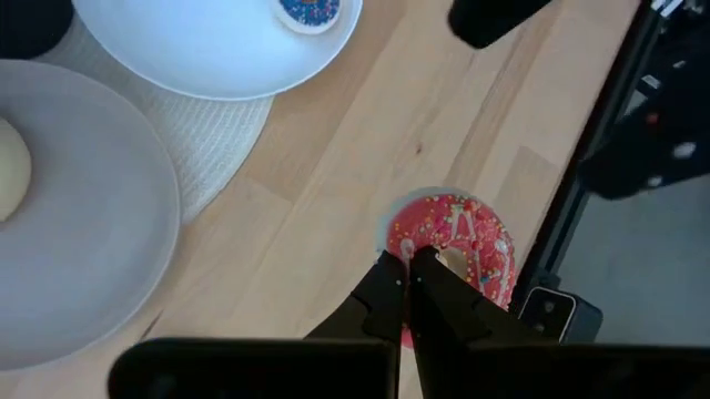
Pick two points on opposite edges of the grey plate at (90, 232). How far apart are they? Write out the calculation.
Physical size ≈ 16.5 cm
Opposite edges: (90, 80), (90, 343)
Apparent size = 343 − 80 = 263 px
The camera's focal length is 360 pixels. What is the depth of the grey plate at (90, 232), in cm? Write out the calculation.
Distance from the camera = focal length × physical size ÷ apparent size = 360 × 16.5 ÷ 263 = 22.6 cm
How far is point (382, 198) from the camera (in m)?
0.279
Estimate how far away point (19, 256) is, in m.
0.226
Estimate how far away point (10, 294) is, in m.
0.224
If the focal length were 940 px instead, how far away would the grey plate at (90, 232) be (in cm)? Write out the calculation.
Distance from the camera = focal length × physical size ÷ apparent size = 940 × 16.5 ÷ 263 = 59.0 cm
